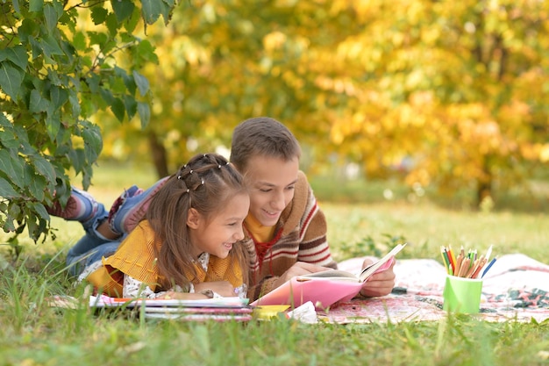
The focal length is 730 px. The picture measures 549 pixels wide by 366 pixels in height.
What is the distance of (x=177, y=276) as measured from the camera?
2.66 metres

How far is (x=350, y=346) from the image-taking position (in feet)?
6.83

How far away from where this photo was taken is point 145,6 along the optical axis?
253 centimetres

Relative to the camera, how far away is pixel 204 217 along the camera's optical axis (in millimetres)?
2732

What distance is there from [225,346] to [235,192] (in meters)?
0.86

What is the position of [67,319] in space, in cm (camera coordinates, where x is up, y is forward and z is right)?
(-38, 205, -58)

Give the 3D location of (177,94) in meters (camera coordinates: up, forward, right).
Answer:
(1.11, 9.15, -1.21)

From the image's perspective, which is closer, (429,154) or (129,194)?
(129,194)

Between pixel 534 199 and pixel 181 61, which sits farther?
pixel 534 199

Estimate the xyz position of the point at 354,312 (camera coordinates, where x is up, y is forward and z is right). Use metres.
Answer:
(-0.49, 2.75, 0.30)

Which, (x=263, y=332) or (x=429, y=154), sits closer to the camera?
(x=263, y=332)

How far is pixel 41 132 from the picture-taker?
2.92 metres

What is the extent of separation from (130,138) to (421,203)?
395cm

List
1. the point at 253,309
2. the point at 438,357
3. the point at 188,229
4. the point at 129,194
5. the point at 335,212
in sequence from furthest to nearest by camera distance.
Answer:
the point at 335,212 > the point at 129,194 > the point at 188,229 > the point at 253,309 > the point at 438,357

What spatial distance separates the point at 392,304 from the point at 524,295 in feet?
2.20

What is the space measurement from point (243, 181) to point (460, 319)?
3.04 ft

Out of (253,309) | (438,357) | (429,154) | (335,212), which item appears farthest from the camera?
(429,154)

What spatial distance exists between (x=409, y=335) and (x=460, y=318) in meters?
0.50

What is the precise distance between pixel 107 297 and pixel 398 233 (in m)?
3.55

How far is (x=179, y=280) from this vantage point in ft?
8.75

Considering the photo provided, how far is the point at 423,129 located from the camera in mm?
8062

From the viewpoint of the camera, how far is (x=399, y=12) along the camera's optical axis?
789cm

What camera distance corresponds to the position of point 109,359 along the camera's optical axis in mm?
1758
